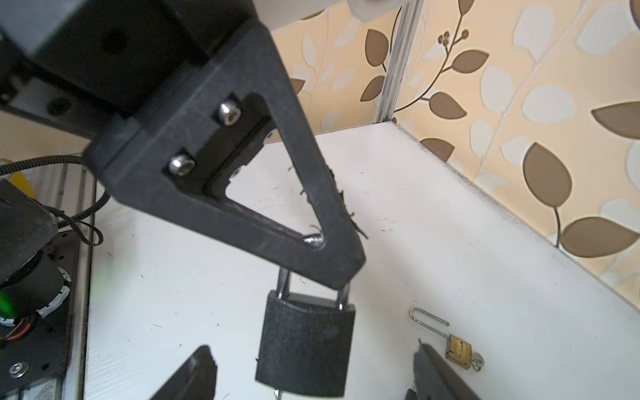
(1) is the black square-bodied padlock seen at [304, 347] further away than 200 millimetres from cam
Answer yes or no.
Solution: No.
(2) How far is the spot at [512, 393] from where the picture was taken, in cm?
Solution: Roughly 32.7 centimetres.
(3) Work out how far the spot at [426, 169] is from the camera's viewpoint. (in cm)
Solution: Roughly 65.1 centimetres.
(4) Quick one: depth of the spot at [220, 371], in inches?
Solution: Roughly 12.1 inches.
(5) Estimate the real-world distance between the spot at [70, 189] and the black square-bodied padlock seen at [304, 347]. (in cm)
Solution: Roughly 57.5 centimetres.
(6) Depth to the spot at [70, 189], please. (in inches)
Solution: Roughly 18.7 inches.
